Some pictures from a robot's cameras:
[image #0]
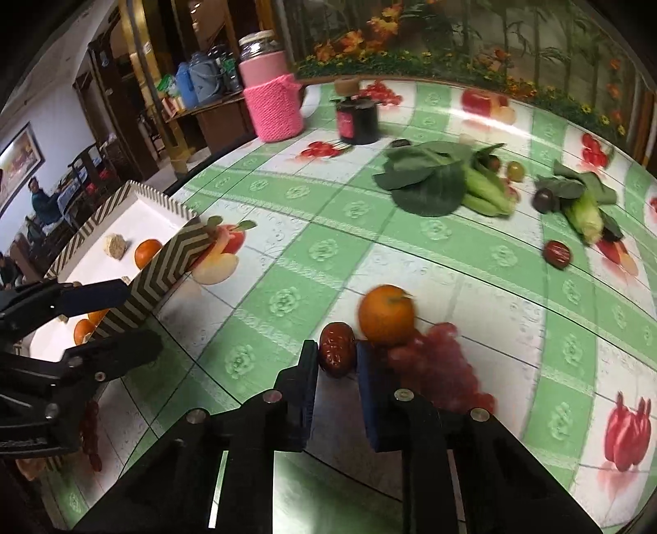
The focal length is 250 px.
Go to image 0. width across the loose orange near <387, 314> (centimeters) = 3.0
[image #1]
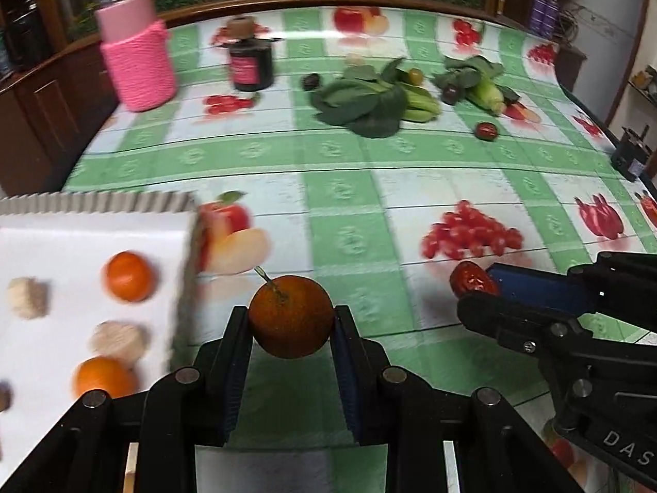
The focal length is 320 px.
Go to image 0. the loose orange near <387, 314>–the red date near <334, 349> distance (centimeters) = 3.0
